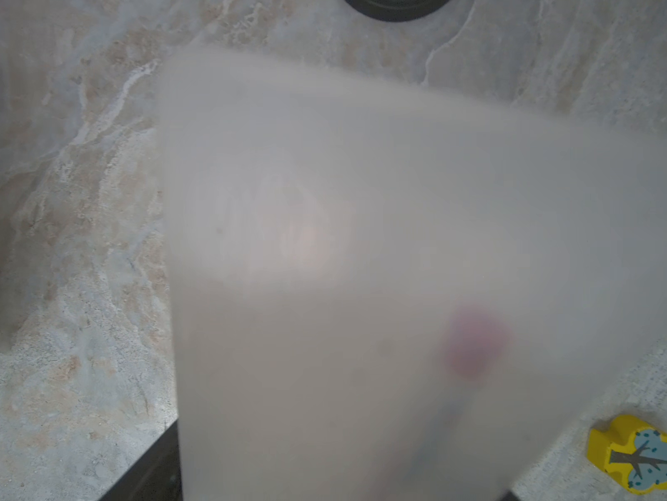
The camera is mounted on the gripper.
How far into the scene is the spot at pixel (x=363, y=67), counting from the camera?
225 millimeters.
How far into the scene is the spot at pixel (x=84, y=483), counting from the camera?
225 millimeters.
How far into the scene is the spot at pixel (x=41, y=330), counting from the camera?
220 millimeters.
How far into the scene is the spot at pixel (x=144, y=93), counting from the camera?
220 millimeters.
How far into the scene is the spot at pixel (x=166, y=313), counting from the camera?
224 millimeters.
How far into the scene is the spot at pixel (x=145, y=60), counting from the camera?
220 millimeters.
